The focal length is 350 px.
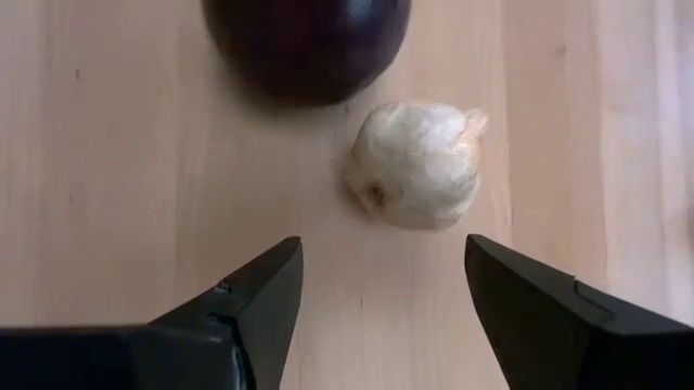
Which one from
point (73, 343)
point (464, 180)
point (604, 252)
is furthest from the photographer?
point (604, 252)

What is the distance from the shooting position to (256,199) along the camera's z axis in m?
0.14

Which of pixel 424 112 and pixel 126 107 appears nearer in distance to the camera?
pixel 424 112

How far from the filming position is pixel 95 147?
0.13 m

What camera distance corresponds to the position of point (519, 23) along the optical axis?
0.535 ft

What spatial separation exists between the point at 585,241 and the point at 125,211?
194mm

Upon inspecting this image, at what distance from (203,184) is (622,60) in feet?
0.67

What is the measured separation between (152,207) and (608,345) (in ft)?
0.46

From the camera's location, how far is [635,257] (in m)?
0.16

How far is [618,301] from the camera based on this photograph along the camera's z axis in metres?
0.07

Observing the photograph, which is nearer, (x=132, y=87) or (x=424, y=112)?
(x=424, y=112)

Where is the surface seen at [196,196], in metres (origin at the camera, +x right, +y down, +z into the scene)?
(-0.057, 0.000, 0.135)

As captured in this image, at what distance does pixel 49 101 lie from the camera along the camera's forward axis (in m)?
0.13

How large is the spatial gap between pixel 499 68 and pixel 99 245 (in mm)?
180

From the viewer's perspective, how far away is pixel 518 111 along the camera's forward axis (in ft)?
0.52

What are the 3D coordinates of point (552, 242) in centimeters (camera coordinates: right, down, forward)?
(9.2, 2.0, 15.7)

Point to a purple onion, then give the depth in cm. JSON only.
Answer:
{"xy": [306, 44], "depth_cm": 10.2}

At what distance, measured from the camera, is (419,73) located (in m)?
0.15
